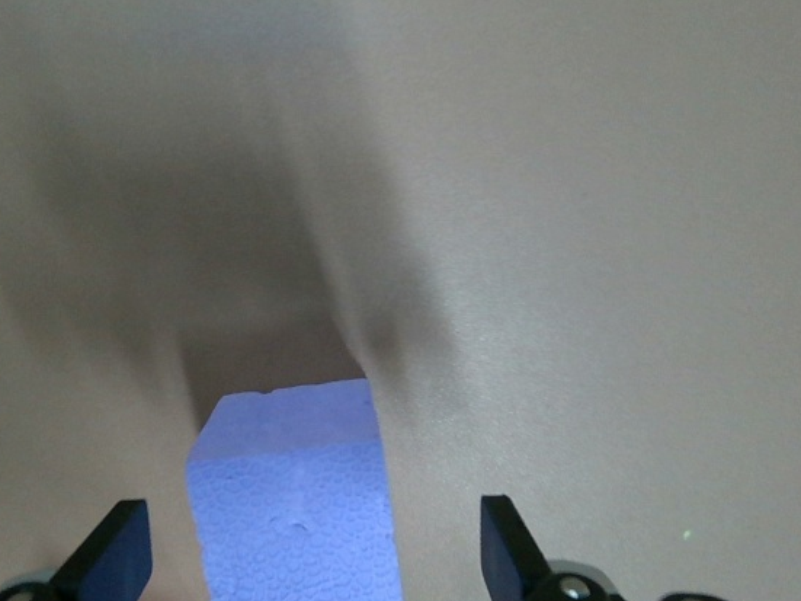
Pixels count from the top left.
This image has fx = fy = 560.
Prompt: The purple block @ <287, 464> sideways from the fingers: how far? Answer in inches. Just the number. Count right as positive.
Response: -0.3

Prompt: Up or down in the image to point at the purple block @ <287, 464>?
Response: up

